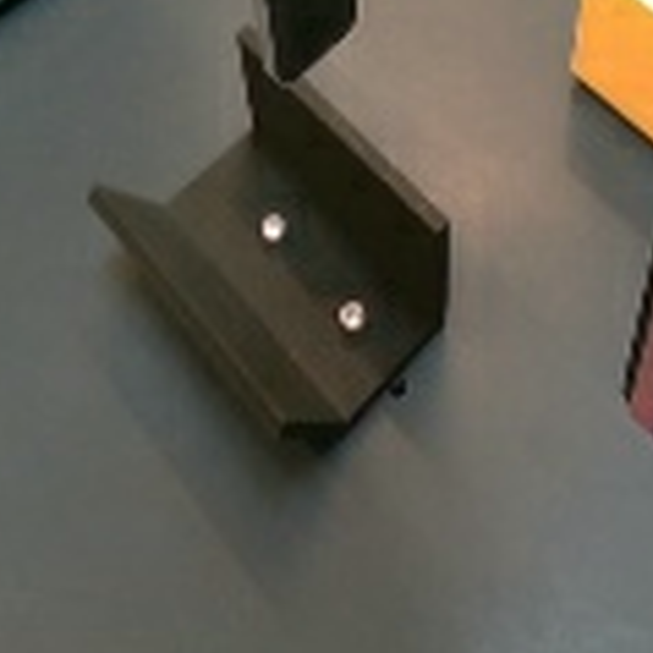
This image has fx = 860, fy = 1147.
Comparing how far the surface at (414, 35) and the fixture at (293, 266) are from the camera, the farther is the surface at (414, 35).
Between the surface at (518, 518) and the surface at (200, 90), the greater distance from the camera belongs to the surface at (200, 90).
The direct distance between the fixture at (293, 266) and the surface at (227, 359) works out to 68 mm.
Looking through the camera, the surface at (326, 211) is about 381 mm away.
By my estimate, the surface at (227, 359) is 314 mm from the camera.
